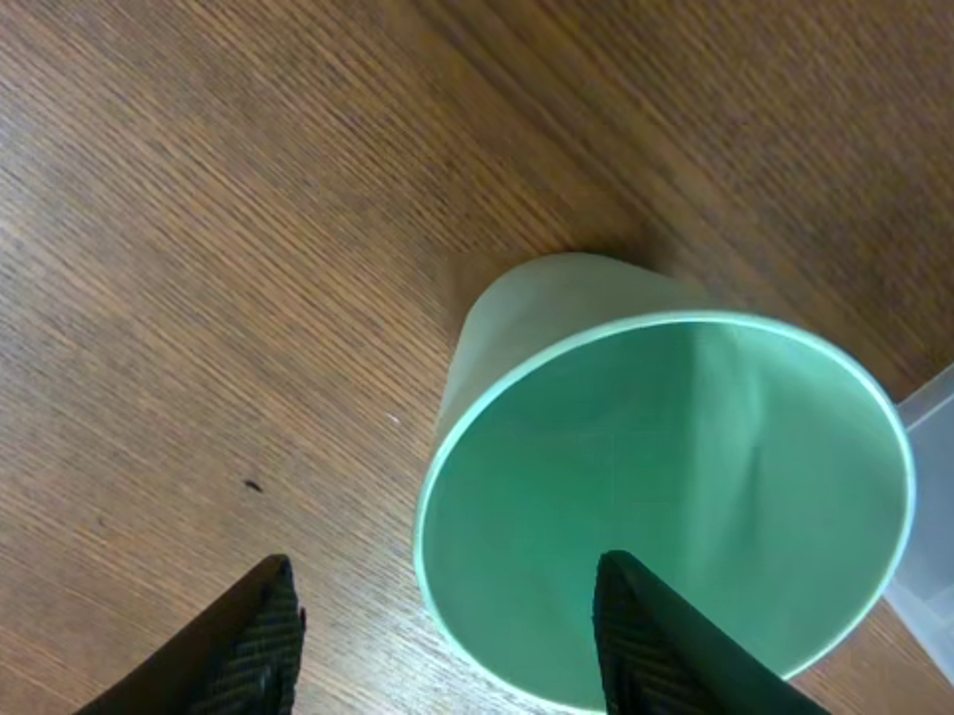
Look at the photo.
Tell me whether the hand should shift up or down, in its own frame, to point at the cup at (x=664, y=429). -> It's down.
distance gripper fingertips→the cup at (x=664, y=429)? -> Something like 98 mm.
